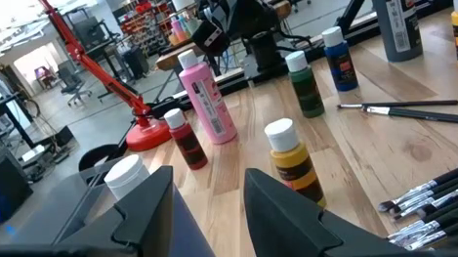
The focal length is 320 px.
### Along the direction of approach, how far does the pink bottle at (196, 75) lie ahead of the tips? Report lengths in inches. Answer in a sentence.
That'd be 15.8 inches.

